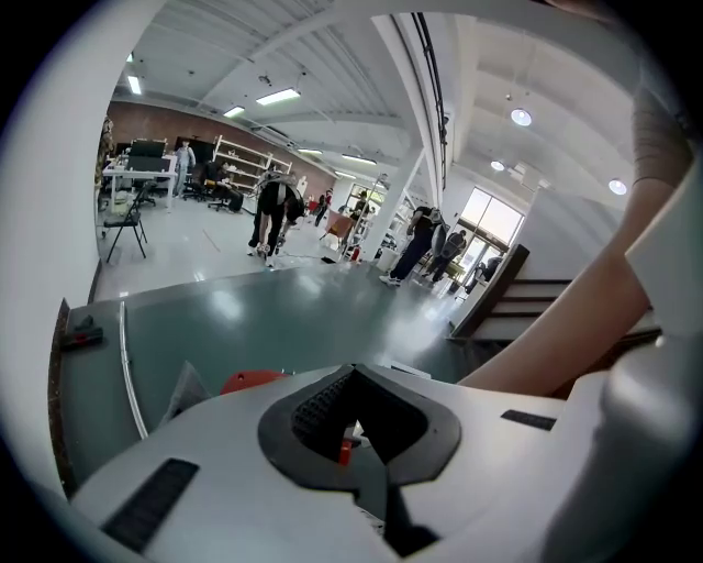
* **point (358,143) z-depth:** 379.0 centimetres
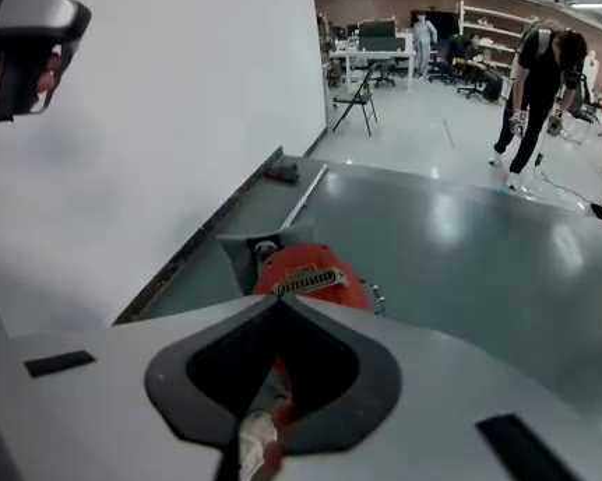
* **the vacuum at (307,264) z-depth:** 44.0 centimetres
